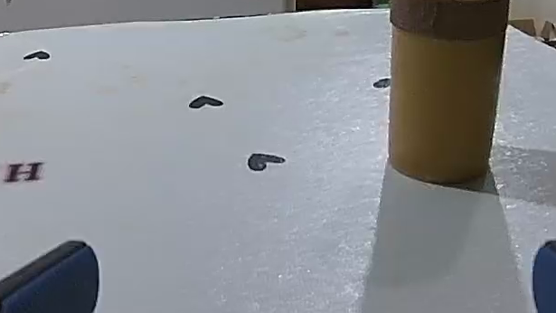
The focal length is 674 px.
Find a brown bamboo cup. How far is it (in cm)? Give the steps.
Position in the image: (449, 78)
Edges: (390, 75), (500, 82)
Span in pixels = sqrt((500 - 390)^2 + (82 - 75)^2) = 110 px
True span ≈ 6.8 cm
Distance from the camera = focal length * true span / span in pixels = 674 * 6.8 / 110 = 41.7 cm
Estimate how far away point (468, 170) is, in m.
0.42
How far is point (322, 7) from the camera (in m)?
3.63
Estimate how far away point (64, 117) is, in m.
0.50
